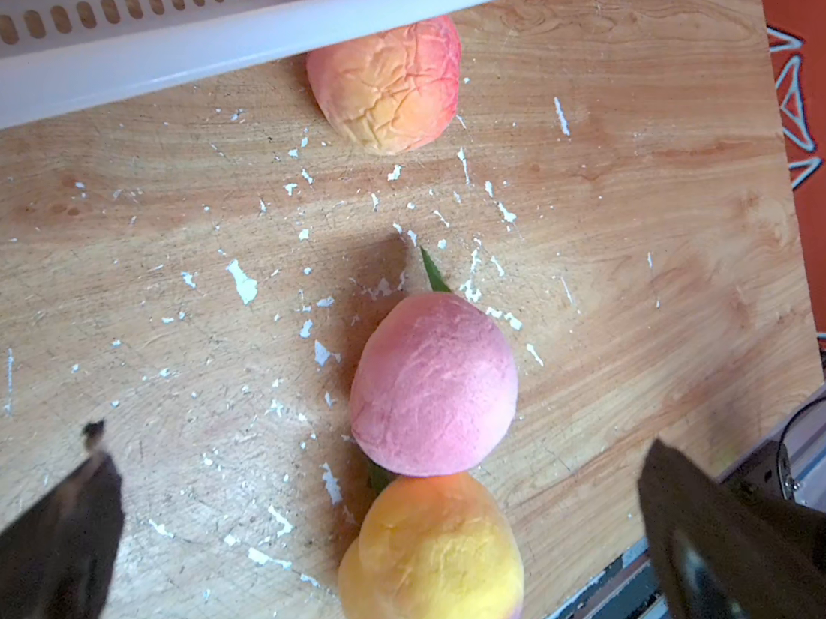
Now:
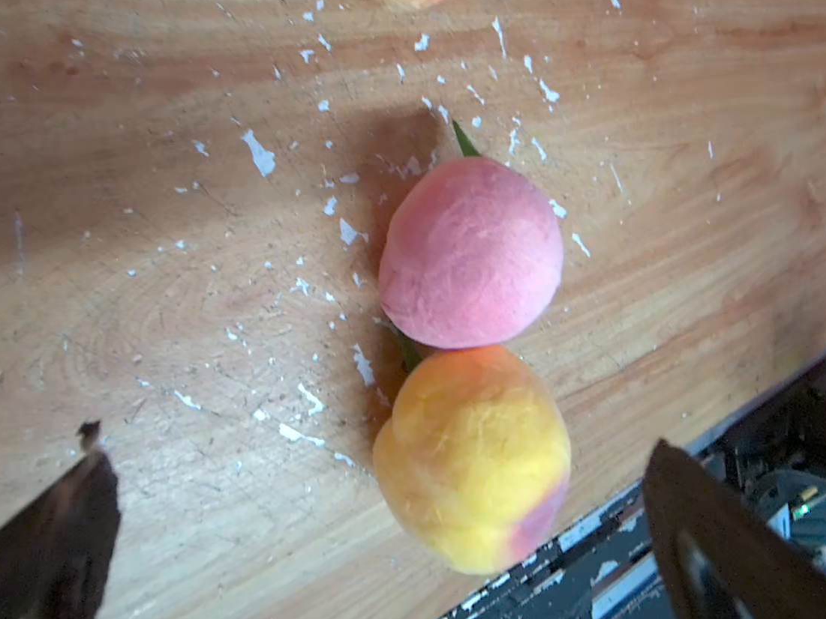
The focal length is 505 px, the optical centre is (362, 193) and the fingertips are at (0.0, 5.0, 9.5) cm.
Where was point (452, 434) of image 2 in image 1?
[415, 567]
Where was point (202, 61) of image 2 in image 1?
[195, 197]
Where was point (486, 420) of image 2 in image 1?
[447, 552]
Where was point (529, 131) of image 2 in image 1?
[489, 250]
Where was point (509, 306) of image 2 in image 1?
[469, 442]
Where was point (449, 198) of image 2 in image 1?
[417, 339]
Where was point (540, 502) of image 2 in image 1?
out of view
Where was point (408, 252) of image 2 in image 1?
[379, 388]
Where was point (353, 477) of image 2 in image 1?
[318, 599]
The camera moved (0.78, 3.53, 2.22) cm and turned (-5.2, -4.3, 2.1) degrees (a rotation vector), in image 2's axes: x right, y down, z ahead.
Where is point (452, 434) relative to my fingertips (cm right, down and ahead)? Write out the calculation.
In image 1: (415, 567)
Lens distortion: small, but non-square pixels can throw off triangulation
Depth ≈ 18.8 cm
Right of the camera ≈ 3.3 cm
Down from the camera ≈ 8.4 cm
Offset = (right, down, depth) - fingertips = (3.3, 8.4, 18.8) - (0.0, 5.0, 9.5) = (3.3, 3.4, 9.3) cm
Would the fingertips close on that exact spot? no
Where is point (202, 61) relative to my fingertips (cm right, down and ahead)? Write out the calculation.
In image 1: (195, 197)
Lens distortion: small, but non-square pixels can throw off triangulation
Depth ≈ 21.1 cm
Right of the camera ≈ -6.7 cm
Down from the camera ≈ -5.2 cm
Offset = (right, down, depth) - fingertips = (-6.7, -5.2, 21.1) - (0.0, 5.0, 9.5) = (-6.7, -10.2, 11.6) cm
Would the fingertips close on that exact spot? no
